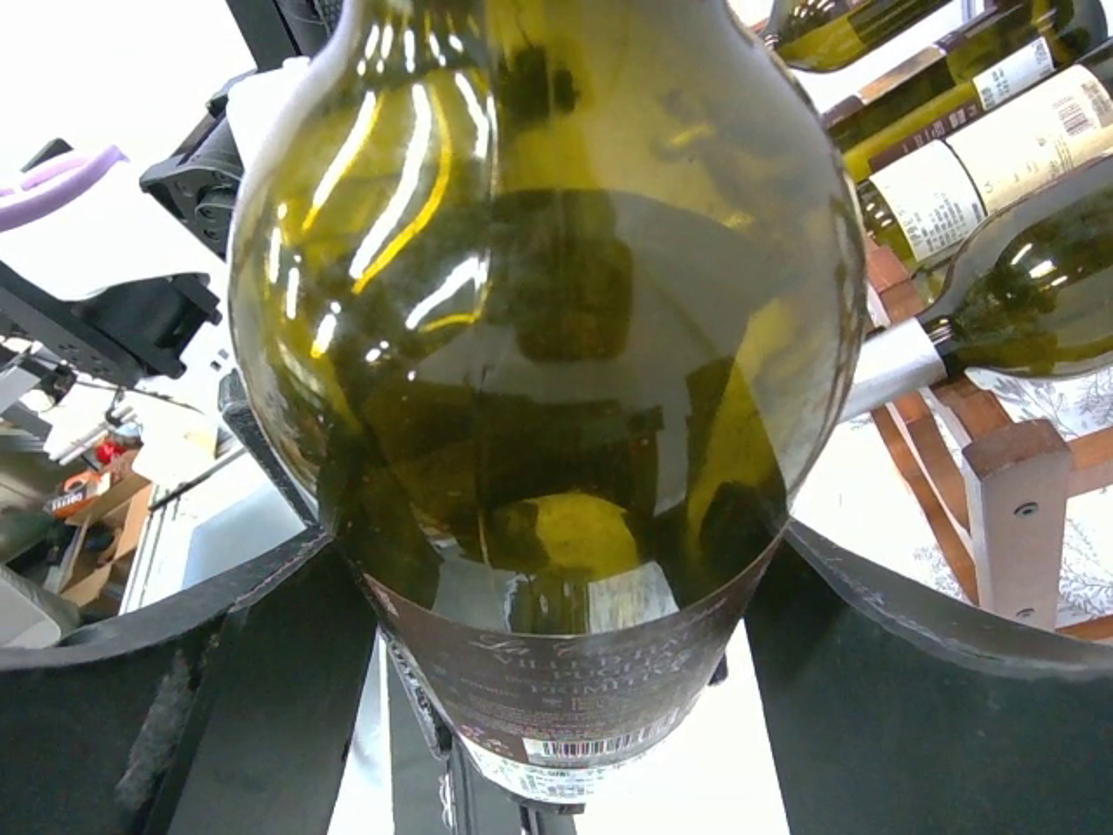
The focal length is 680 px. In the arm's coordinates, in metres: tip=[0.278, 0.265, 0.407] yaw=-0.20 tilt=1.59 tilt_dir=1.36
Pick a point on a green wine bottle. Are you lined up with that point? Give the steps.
Green wine bottle: at (818, 35)
Going straight down, the gripper lands at: (555, 513)
Error right in the picture ≈ 0.136 m
Error up in the picture ≈ 0.399 m
Picture right, in the arm's axes = (cos(yaw), sin(yaw)) = (cos(-0.20), sin(-0.20)) = (0.980, -0.199)
Picture up, in the arm's axes = (-sin(yaw), cos(yaw)) = (0.199, 0.980)
Move = error right × picture right + error up × picture up = 0.136 × (0.980, -0.199) + 0.399 × (0.199, 0.980) = (0.213, 0.364) m
Target = tip + move = (0.278, 0.265) + (0.213, 0.364) = (0.491, 0.629) m
Distance to move = √(0.213² + 0.364²) = 0.422 m
Lined up (within 0.02 m)? 0.422 ≥ 0.02, so no
